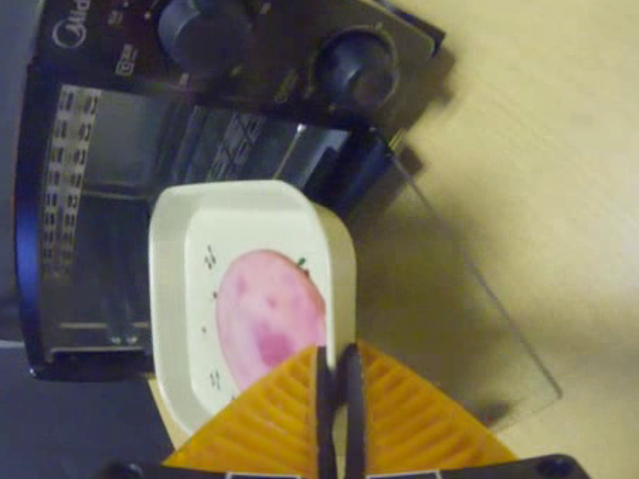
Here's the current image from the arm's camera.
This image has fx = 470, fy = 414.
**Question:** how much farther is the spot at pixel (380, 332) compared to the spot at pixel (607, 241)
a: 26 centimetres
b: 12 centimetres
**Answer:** b

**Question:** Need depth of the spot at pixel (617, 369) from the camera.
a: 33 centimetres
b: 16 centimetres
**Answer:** b

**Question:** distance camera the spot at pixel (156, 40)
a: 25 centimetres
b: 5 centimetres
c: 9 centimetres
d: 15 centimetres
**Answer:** d

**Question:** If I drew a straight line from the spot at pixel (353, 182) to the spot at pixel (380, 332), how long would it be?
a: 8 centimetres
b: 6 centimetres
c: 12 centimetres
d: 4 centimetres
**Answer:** c

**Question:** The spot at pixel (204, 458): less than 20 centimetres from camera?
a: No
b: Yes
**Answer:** b

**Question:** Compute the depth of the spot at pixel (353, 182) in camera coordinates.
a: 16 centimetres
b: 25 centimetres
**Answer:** b

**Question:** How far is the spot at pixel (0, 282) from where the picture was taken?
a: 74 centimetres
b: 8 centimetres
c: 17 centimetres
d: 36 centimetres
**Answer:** a

